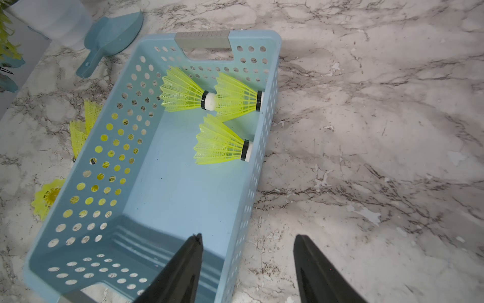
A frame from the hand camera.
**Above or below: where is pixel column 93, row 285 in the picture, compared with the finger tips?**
In the picture, pixel column 93, row 285 is below the finger tips.

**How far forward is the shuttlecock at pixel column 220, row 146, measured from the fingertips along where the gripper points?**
12.1cm or so.

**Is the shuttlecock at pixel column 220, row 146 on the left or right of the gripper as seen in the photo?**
I'm going with left.

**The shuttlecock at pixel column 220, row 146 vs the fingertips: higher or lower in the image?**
In the image, the shuttlecock at pixel column 220, row 146 appears higher than the fingertips.

